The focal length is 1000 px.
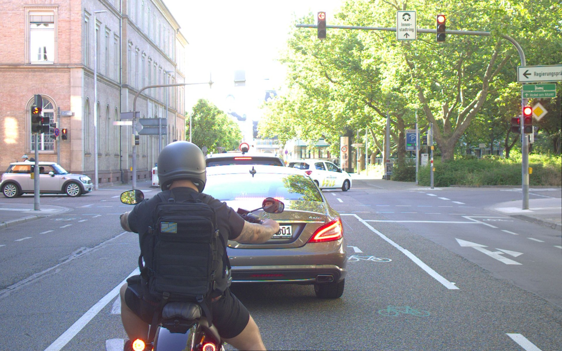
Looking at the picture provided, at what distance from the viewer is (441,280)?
12689 mm

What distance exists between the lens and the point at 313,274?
9.64 metres

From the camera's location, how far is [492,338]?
28.3 ft

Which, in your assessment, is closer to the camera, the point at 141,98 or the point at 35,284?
the point at 35,284

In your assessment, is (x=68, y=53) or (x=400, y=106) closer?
(x=68, y=53)

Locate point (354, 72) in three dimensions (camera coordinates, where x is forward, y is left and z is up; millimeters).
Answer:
(70574, -5270, 6929)

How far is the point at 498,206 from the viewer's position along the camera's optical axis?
32754 mm

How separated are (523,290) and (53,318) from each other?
551 centimetres

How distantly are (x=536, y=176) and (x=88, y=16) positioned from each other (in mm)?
23493

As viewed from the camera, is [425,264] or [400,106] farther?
[400,106]

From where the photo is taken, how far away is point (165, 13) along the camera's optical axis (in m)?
76.2

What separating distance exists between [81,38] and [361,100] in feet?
93.9

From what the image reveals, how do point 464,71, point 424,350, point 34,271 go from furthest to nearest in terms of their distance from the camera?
point 464,71, point 34,271, point 424,350

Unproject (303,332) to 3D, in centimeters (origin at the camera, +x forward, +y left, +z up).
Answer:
(878, -21, -140)

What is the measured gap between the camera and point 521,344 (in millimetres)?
8402

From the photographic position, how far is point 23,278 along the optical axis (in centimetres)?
1334

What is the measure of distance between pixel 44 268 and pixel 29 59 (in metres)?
35.6

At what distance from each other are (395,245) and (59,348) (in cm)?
1032

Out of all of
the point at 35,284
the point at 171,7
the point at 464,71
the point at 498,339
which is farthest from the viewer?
the point at 171,7

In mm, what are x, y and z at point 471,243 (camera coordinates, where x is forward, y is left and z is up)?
(18605, -3579, -1317)

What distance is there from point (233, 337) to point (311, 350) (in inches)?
113

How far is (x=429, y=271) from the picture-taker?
13.7 metres

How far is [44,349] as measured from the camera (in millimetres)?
8121
